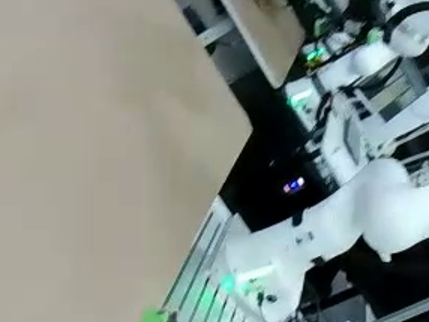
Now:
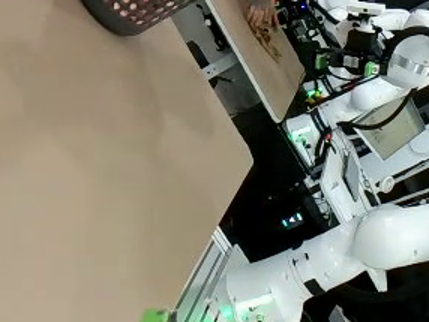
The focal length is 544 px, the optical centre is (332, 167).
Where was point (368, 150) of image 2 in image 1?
[369, 112]
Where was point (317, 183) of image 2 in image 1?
[318, 147]
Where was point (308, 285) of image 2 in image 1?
[311, 261]
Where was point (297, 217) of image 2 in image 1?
[298, 182]
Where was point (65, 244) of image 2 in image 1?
[55, 229]
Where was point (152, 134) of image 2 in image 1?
[145, 107]
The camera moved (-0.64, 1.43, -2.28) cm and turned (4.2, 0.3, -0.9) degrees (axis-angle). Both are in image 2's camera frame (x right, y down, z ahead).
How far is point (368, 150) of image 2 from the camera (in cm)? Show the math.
In image 1: (369, 112)
Lens distortion: small
With the camera's turn undone = (369, 112) rotated by (-4.2, -0.3, 0.9) degrees = (367, 153)
Disparity in y = 153 - 150 = 3 px, too small to triangulate
Estimated depth ≈ 315.2 cm
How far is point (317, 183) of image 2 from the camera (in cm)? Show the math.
In image 1: (318, 147)
Lens distortion: small
With the camera's turn undone = (318, 147) rotated by (-4.2, -0.3, 0.9) degrees = (315, 187)
Disparity in y = 187 - 183 = 4 px, too small to triangulate
Estimated depth ≈ 216.8 cm
